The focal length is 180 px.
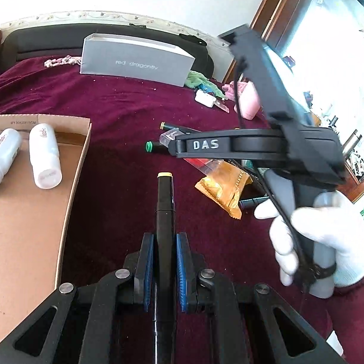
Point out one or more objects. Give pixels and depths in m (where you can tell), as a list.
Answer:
- shallow cardboard tray [72,182]
- slim black marker [165,229]: 0.116 m

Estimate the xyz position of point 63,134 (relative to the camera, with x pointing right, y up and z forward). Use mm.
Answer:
(-140, 60, 180)

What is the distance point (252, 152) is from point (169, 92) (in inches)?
14.47

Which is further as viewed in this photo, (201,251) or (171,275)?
(201,251)

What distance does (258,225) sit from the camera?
229 millimetres

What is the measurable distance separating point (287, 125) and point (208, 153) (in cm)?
5.7

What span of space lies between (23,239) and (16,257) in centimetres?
1.7

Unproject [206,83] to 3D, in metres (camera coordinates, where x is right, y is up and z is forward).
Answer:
(0.084, 0.317, 0.528)

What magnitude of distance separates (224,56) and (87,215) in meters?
1.911

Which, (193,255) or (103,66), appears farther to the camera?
(103,66)

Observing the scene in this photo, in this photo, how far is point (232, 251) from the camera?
7.35 inches

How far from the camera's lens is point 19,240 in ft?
0.332

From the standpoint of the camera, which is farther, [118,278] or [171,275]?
[171,275]

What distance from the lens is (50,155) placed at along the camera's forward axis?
0.451ft

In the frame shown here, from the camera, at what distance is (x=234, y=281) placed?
0.536 feet

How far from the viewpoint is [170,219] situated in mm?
121

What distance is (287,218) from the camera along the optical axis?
123 mm

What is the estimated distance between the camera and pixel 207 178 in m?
0.219
